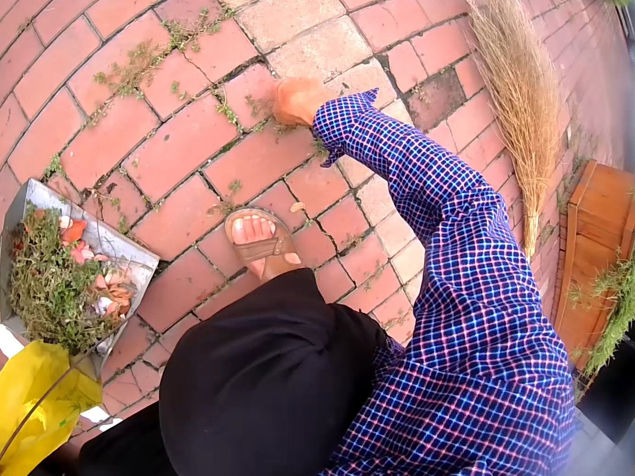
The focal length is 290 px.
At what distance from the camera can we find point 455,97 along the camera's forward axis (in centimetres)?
62.1

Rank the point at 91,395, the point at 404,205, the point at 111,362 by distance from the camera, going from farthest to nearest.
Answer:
1. the point at 111,362
2. the point at 91,395
3. the point at 404,205

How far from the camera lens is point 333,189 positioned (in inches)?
22.94

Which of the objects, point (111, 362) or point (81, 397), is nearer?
point (81, 397)

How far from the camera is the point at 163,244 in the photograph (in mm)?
493

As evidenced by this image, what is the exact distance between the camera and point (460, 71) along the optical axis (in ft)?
1.972

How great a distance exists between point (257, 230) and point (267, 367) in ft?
1.241

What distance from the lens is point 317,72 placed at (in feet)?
1.595

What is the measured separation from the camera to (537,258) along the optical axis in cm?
109.7

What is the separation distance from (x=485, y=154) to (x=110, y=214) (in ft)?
3.178

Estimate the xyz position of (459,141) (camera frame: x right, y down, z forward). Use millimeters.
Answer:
(391, -258, 672)

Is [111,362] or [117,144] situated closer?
[117,144]

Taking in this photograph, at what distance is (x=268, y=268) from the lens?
1.696 feet

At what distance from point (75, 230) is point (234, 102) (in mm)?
393

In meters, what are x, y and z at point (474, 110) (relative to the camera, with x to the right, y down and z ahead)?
(0.447, -0.350, 0.653)

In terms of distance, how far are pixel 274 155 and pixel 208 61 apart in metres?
0.220

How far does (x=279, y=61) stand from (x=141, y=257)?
45.4 cm

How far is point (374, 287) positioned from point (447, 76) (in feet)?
1.938

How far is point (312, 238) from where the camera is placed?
0.606m

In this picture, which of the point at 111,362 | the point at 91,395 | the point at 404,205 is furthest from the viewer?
the point at 111,362

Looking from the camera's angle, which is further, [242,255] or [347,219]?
[347,219]

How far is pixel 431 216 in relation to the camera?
0.324m

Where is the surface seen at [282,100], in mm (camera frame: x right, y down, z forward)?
(-50, -206, 387)
